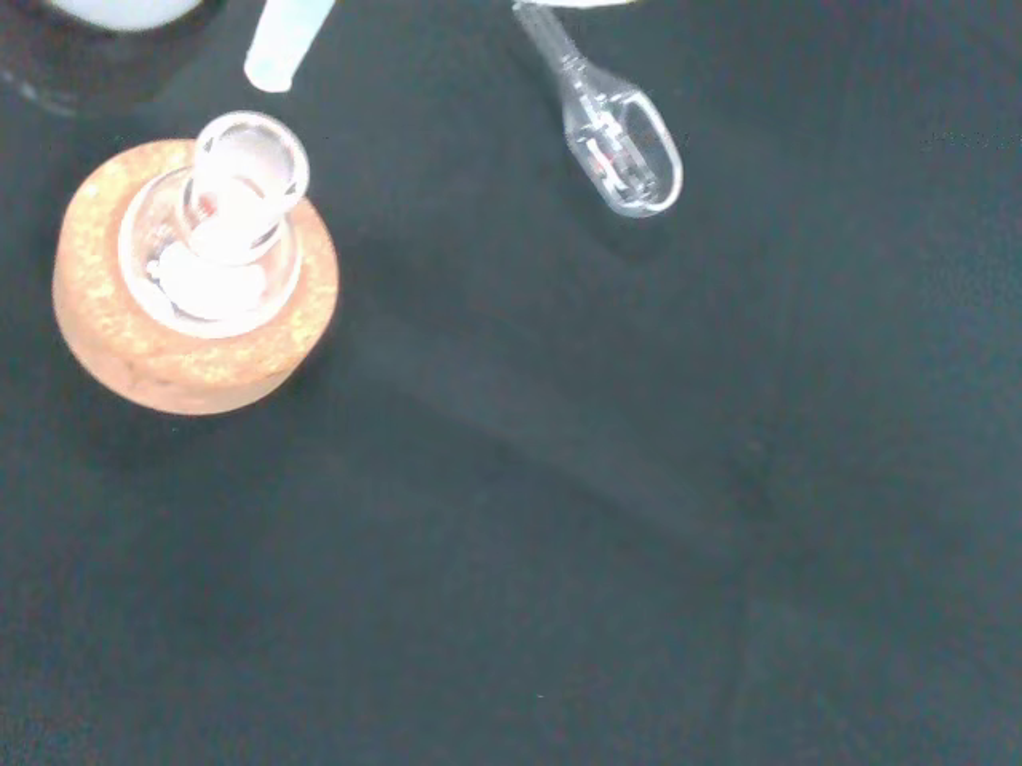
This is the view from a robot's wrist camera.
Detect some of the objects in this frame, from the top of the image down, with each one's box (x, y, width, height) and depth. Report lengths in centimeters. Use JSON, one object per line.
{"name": "clear plastic spoon", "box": [513, 2, 170, 215], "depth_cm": 41.5}
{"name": "glass flask", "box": [118, 112, 192, 228], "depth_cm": 27.0}

